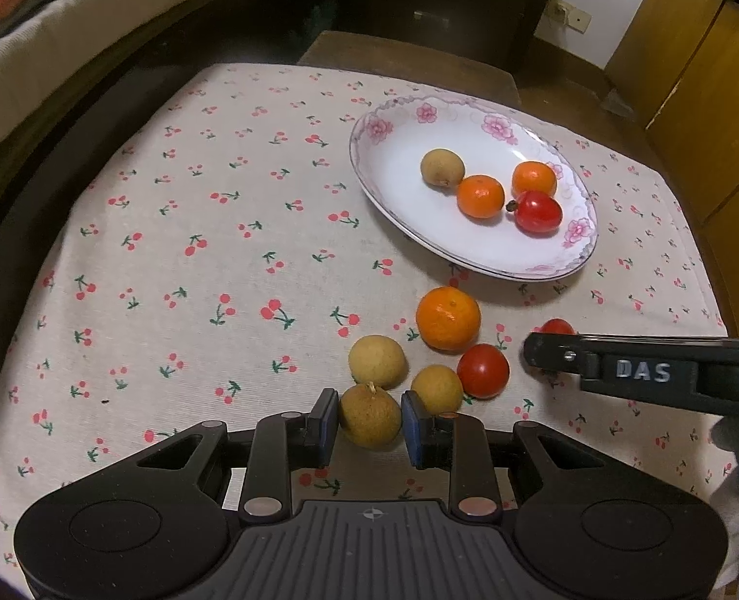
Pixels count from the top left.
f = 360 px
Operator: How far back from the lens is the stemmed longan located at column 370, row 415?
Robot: about 14.3 centimeters
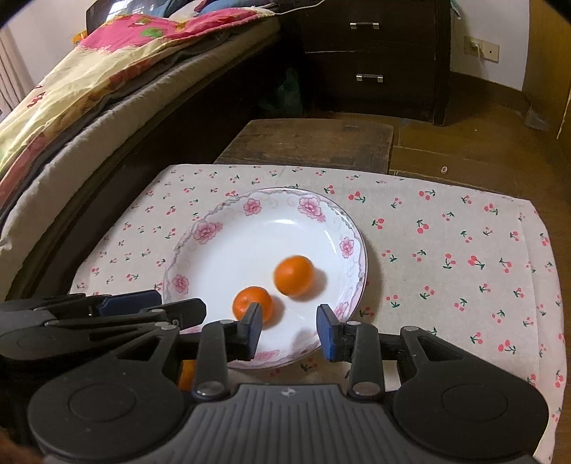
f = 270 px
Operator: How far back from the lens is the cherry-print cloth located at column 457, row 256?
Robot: about 21.8 centimeters
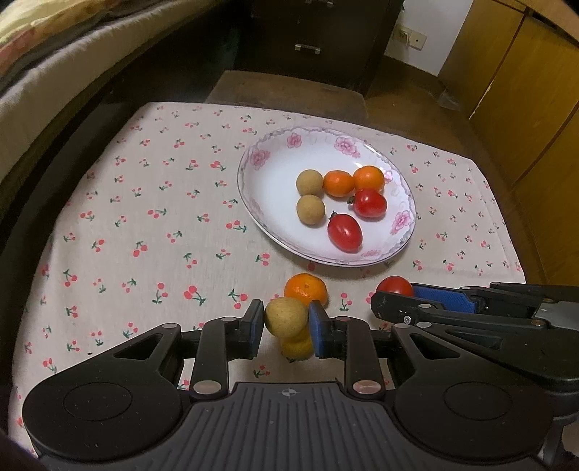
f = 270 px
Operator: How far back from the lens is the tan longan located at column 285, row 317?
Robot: about 14.5 centimeters
